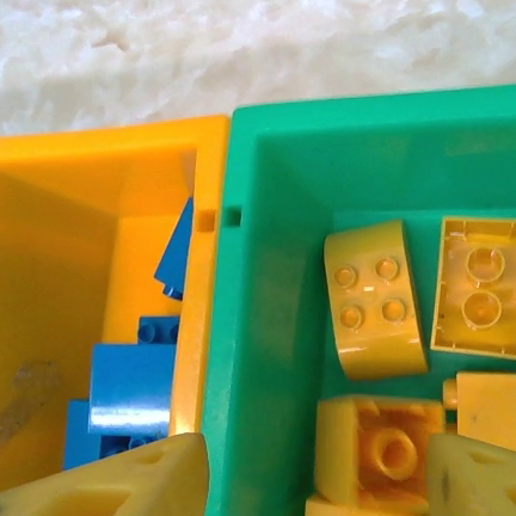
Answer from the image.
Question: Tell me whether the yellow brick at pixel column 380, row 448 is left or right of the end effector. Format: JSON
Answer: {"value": "right"}

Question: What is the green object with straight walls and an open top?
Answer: It is a plastic bin.

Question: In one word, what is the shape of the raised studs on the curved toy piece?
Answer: Round

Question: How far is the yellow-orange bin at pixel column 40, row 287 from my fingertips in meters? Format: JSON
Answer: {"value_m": 0.164}

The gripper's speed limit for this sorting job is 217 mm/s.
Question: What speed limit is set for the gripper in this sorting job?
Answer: The gripper's speed limit is 217 mm/s.

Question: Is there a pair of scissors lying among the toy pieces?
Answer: No, there are no scissors among the toy pieces.

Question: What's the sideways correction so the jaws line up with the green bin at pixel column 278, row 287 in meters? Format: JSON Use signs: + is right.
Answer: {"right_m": -0.012}

